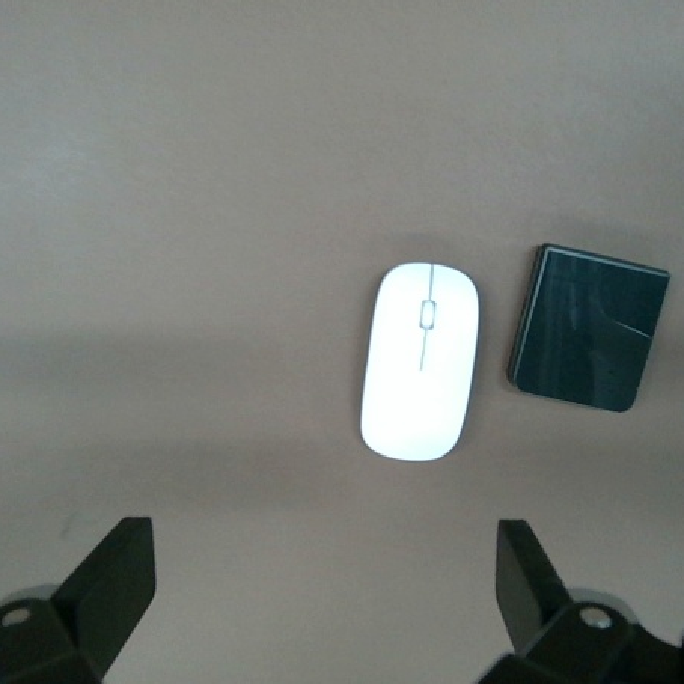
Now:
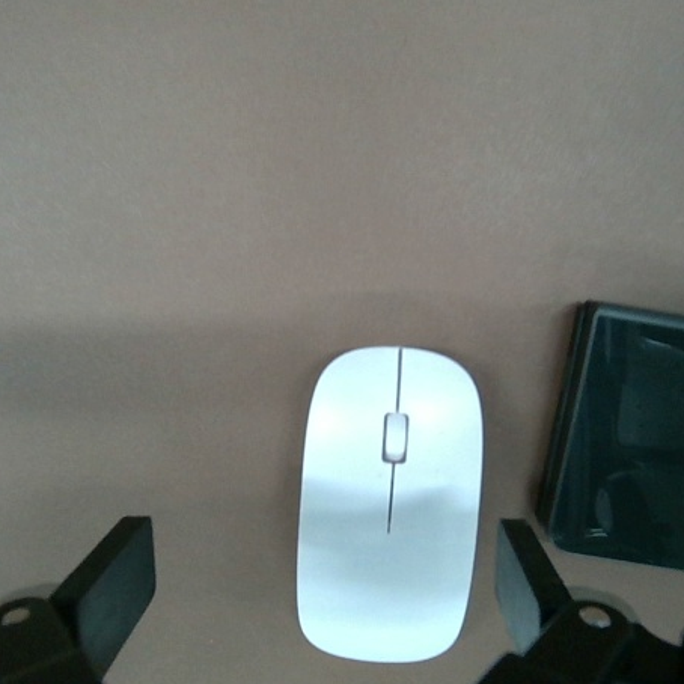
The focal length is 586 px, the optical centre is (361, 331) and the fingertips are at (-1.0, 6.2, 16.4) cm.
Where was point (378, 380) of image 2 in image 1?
[419, 281]
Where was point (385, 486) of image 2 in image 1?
[420, 342]
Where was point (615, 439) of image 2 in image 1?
[555, 326]
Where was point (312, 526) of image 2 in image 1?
[375, 367]
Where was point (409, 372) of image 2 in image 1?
[437, 278]
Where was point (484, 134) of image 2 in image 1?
[487, 141]
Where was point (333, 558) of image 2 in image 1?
[387, 386]
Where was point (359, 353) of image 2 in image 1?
[407, 266]
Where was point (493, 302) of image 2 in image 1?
[488, 241]
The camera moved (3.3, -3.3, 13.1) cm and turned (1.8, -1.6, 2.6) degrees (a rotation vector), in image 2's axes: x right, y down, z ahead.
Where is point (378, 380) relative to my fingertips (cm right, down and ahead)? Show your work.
In image 1: (419, 281)
Lens distortion: small
With the camera's turn undone = (419, 281) rotated by (-1.8, 1.6, -2.6) degrees = (434, 296)
Parallax in y = 296 - 380 = -84 px
Pixels from centre = 296 - 331 = -35 px
Depth = (focal length * move down - pixels from centre * move ahead) / parallax = (586 * (-3.3) - (-35) * 13.1) / (-84) = (-1933.8 - (-458.5)) / (-84) = -1475.3 / (-84) = 17.6 cm
Right of the camera = (x - centre x) * depth / focal length = (378 - 361) * 17.6 / 586 = 0.5 cm
Down from the camera = (y - centre y) * depth / focal length = (380 - 331) * 17.6 / 586 = 1.5 cm
Offset = (right, down, depth) - fingertips = (0.5, 1.5, 17.6) - (-1.0, 6.2, 16.4) = (1.5, -4.7, 1.2) cm
If I closed now, would that point be between the fingertips? no
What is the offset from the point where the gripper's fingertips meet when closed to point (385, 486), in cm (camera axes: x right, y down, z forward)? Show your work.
In image 1: (420, 342)
Lens distortion: small
With the camera's turn undone = (420, 342) rotated by (-1.8, 1.6, -2.6) degrees = (438, 357)
Parallax in y = 357 - 486 = -129 px
Pixels from centre = 357 - 331 = 26 px
Depth = (focal length * move down - pixels from centre * move ahead) / parallax = (586 * (-3.3) - 26 * 13.1) / (-129) = (-1933.8 - 340.6) / (-129) = -2274.4 / (-129) = 17.6 cm
Right of the camera = (x - centre x) * depth / focal length = (385 - 361) * 17.6 / 586 = 0.7 cm
Down from the camera = (y - centre y) * depth / focal length = (486 - 331) * 17.6 / 586 = 4.7 cm
Offset = (right, down, depth) - fingertips = (0.7, 4.7, 17.6) - (-1.0, 6.2, 16.4) = (1.7, -1.5, 1.2) cm
If I closed now, would that point be between the fingertips? maybe
